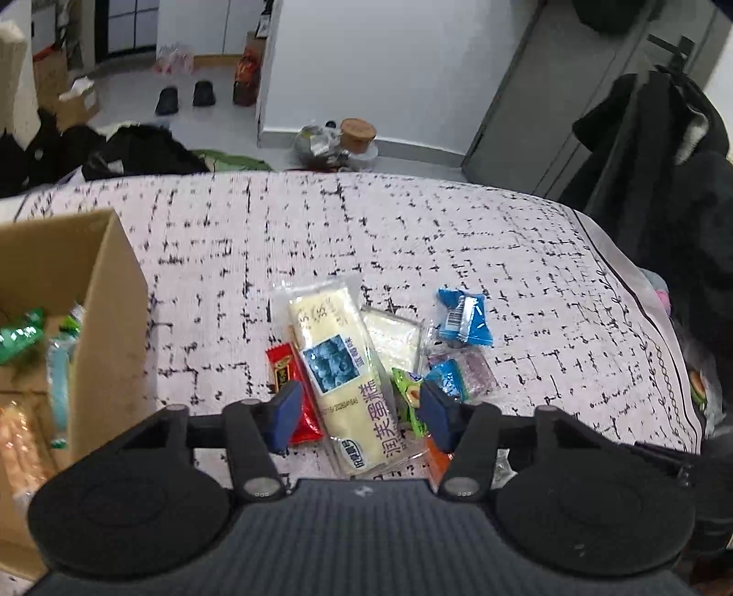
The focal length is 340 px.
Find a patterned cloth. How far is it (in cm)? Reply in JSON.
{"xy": [584, 338], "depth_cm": 30.4}
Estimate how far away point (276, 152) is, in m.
1.211
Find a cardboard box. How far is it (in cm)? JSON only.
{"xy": [110, 352], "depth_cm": 14.1}
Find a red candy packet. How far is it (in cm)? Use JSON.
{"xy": [283, 361], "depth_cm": 22.4}
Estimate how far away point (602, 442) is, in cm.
6.6
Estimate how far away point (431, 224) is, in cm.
36.3
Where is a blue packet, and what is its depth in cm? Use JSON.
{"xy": [464, 323], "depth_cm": 26.3}
